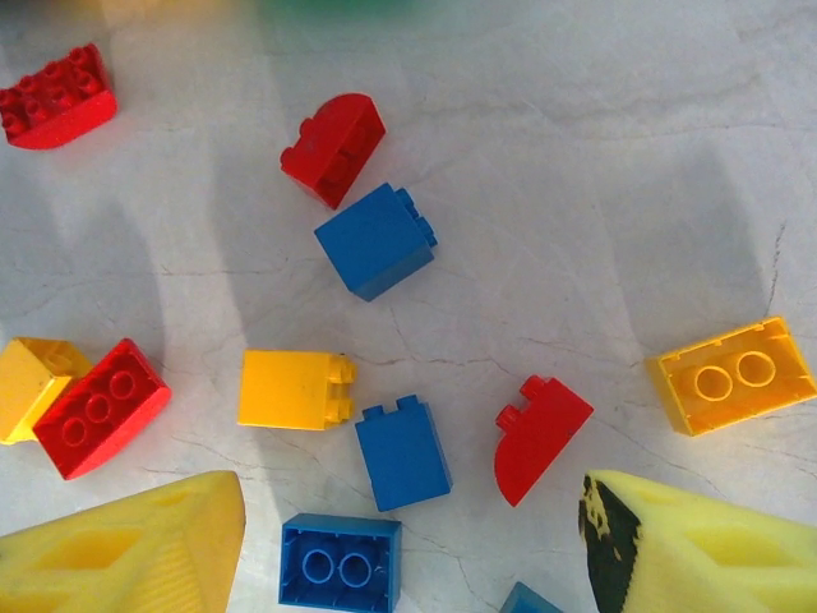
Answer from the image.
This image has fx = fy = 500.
To aim at the blue two-stud brick located at (338,562), where should the TCP go, across and up or down? Answer in a sentence.

The in-plane displacement between the gripper axis and the blue two-stud brick located at (338,562) amounts to 28 millimetres to the left and 114 millimetres down.

If the jaws kept going straight ahead, would they pass within 40 millimetres of the blue block located at (402,450)? True or false?

false

I need to center on the yellow block located at (296,390). Shift left or right? Answer in a sentence.

With respect to the fingers, the yellow block located at (296,390) is located on the left.

My fingers vs the yellow two-stud brick located at (730,376): how far apart, left to right? Answer in a sentence.

Laterally, the yellow two-stud brick located at (730,376) lies away from the gripper tips by 123 millimetres to the right.

Tool tip moves 54 millimetres along its heading. Still short of the blue two-stud brick located at (338,562) afterwards? True or false?

true

Looking at this photo, what's the depth of the blue block located at (402,450)? Answer in a sentence.

The range from the camera to the blue block located at (402,450) is 212 millimetres.

Along the direction of approach, how far does the yellow block located at (296,390) lie ahead of the tips? Answer in a sentence.

Ignoring sideways offset, the yellow block located at (296,390) is ahead of the fingertips along the gripper's axis by 103 millimetres.

